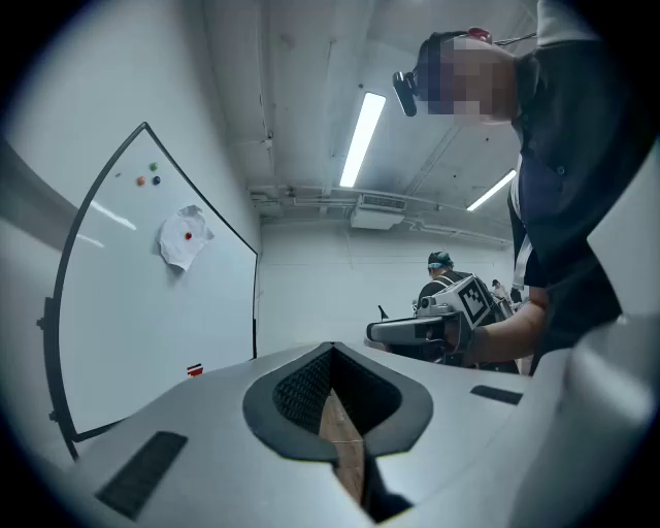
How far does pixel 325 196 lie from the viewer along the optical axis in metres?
2.824

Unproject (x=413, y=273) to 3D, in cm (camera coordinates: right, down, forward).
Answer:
(185.0, 21.6, 322.4)

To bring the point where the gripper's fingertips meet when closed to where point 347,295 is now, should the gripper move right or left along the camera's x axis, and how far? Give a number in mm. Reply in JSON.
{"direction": "right", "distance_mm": 315}

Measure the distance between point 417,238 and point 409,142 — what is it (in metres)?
2.290

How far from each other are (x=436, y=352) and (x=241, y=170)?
2.720 metres

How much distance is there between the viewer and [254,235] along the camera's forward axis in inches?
104.57

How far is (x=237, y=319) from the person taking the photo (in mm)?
951

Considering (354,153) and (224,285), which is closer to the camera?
(224,285)

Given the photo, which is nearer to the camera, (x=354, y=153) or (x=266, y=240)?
(x=354, y=153)

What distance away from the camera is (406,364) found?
0.066 metres

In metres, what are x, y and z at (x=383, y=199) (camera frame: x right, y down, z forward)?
(0.978, -1.196, 2.665)

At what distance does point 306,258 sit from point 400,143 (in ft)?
8.556

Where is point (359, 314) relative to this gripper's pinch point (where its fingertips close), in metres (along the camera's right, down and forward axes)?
(0.542, 0.887, 2.707)

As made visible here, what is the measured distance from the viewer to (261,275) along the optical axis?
2.862 m

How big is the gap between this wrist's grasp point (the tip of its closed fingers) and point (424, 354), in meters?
0.160

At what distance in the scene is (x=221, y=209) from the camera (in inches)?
59.21

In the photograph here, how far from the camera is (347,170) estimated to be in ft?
5.959

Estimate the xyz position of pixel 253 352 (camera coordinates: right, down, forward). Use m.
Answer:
(-0.634, 0.728, 1.106)

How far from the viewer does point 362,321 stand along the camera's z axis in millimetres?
2775

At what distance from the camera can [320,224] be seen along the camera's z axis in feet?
11.122

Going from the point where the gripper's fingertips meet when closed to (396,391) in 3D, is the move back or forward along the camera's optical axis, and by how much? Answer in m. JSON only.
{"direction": "back", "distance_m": 0.060}

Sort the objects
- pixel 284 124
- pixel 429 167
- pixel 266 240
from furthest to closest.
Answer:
pixel 266 240 → pixel 429 167 → pixel 284 124

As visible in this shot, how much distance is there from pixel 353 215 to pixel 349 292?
156.3cm

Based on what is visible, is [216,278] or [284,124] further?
[284,124]

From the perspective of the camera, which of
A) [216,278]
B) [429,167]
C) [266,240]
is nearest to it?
[216,278]

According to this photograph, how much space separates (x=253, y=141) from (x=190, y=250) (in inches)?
63.77

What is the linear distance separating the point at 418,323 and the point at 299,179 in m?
2.782
